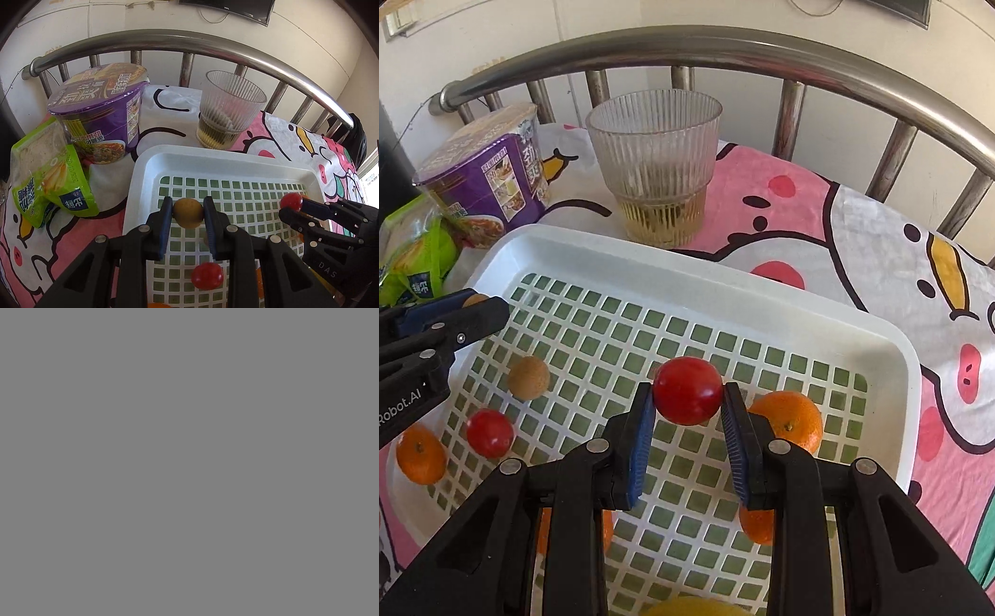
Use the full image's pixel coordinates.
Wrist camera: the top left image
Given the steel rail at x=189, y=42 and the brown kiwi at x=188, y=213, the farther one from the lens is the steel rail.
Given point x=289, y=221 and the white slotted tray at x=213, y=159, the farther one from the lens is the white slotted tray at x=213, y=159.
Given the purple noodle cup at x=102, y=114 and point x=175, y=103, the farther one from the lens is point x=175, y=103.
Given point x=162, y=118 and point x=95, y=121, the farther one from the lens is point x=162, y=118.
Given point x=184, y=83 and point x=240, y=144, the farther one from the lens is point x=184, y=83.
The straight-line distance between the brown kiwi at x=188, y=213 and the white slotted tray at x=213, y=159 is 8.9 cm.
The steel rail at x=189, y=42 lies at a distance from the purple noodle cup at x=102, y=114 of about 28.1 cm.
